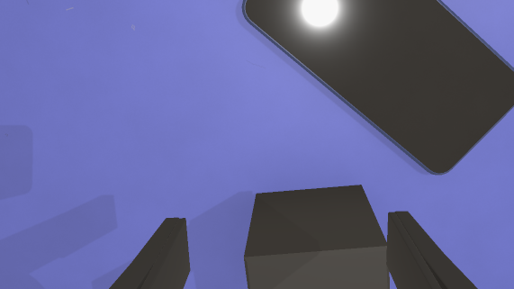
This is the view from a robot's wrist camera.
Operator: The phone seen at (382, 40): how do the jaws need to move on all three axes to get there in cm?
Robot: Right 5.1 centimeters / up 6.3 centimeters / forward 8.5 centimeters.
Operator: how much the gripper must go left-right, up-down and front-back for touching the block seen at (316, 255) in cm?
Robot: Right 1.3 centimeters / down 2.8 centimeters / forward 3.3 centimeters.
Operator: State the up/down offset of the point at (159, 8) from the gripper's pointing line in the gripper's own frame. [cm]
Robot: Up 8.0 centimeters.
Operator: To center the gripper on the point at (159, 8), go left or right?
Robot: Left.
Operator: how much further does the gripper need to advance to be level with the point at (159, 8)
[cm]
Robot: 9.6 centimeters.
